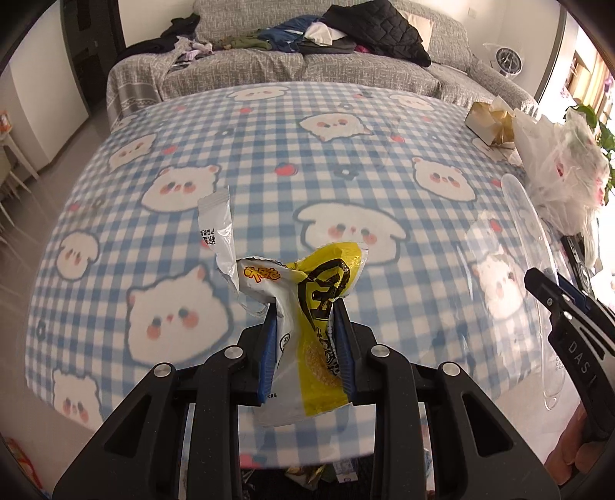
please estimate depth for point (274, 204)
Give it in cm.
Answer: 23.3 cm.
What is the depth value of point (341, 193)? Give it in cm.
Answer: 24.5 cm.
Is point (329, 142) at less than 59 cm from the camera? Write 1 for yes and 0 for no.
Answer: 1
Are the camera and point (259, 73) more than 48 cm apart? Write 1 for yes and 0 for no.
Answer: 1
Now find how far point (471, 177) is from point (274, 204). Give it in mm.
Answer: 298 mm.
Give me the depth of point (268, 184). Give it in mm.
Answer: 247 mm.
